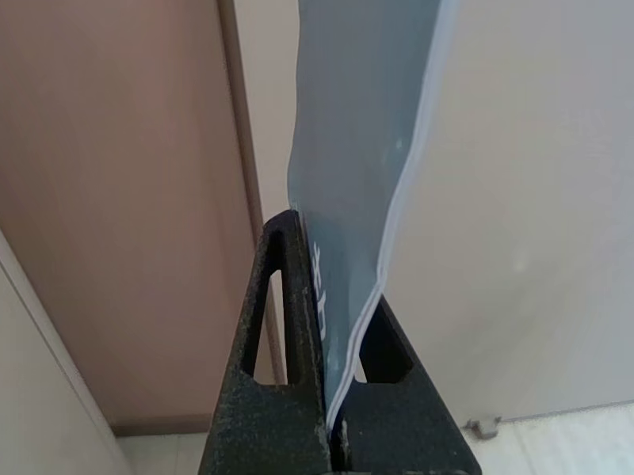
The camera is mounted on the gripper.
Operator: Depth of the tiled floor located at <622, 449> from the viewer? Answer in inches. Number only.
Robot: 36.6
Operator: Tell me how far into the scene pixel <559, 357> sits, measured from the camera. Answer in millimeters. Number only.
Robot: 819
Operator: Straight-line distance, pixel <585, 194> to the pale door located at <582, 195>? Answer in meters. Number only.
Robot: 0.003
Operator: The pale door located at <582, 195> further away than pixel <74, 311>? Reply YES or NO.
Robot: NO.
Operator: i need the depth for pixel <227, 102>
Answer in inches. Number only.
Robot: 21.4
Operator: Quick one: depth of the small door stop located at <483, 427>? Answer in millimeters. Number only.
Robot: 915
